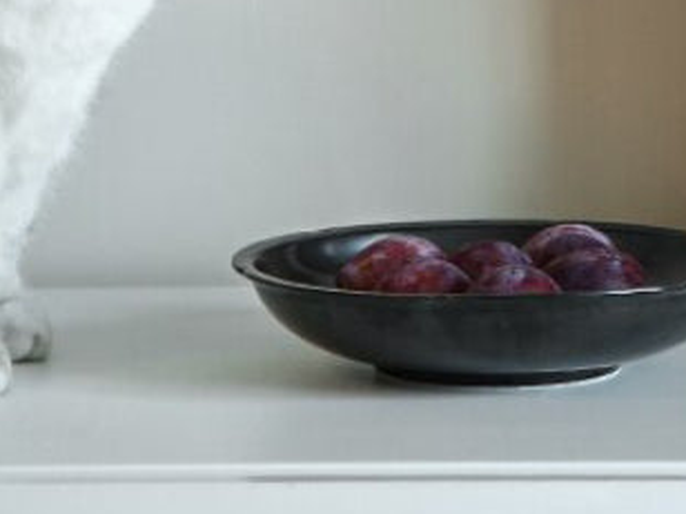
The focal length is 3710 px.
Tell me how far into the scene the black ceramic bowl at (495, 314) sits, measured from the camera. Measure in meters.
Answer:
About 1.4 m.
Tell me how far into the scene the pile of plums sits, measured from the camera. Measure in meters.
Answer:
About 1.4 m.
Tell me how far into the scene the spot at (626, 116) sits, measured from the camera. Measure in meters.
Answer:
About 1.7 m.
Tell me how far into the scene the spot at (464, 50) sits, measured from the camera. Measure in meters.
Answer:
About 1.7 m.
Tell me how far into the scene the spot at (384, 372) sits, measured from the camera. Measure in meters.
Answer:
About 1.5 m.
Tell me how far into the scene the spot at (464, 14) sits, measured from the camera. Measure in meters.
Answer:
About 1.7 m.
